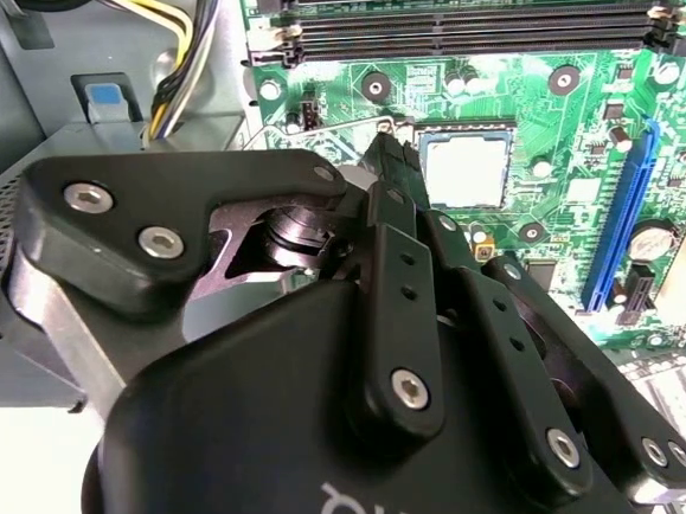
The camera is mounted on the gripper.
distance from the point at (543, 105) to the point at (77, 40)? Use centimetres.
19.6 centimetres
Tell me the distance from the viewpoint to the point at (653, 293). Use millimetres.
250 millimetres
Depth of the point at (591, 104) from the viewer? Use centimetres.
18.9 centimetres
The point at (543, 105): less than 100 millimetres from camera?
no
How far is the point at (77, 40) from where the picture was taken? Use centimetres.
19.6 centimetres
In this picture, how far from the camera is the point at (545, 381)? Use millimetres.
85 millimetres
